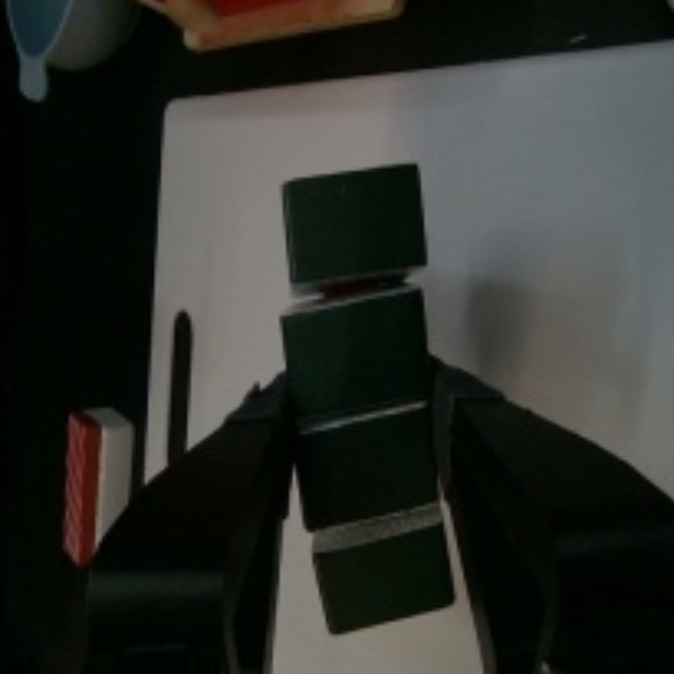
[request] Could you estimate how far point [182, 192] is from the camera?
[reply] 30 centimeters
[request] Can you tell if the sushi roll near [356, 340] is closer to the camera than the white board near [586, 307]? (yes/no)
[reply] yes
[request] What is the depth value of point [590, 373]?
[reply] 18 centimeters
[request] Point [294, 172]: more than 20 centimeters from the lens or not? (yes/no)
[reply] yes
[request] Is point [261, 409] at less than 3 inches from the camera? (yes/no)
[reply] no
